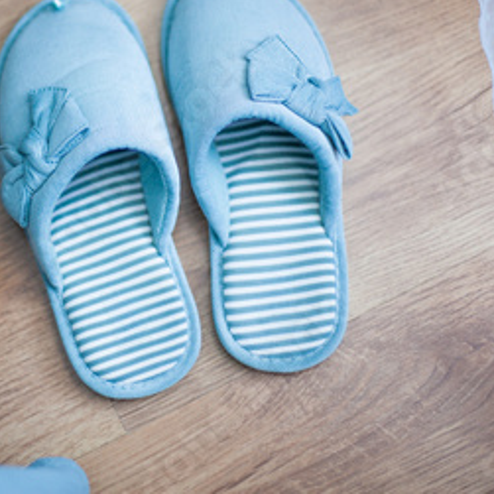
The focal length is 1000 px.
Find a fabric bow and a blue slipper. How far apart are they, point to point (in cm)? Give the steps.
Fabric bow: pixel (38, 148), depth ≈ 59.0 cm
Blue slipper: pixel (264, 160), depth ≈ 62.9 cm
Gap in the image plane ≈ 13.8 cm
Depth gap = 62.9 - 59.0 = 3.9 cm
Total distance = sqrt(gap in the image plane^2 + depth gap^2) = sqrt(13.8^2 + 3.9^2) = 14.3 cm
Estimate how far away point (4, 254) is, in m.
0.638
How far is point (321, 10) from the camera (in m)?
0.656
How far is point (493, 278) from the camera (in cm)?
64.0
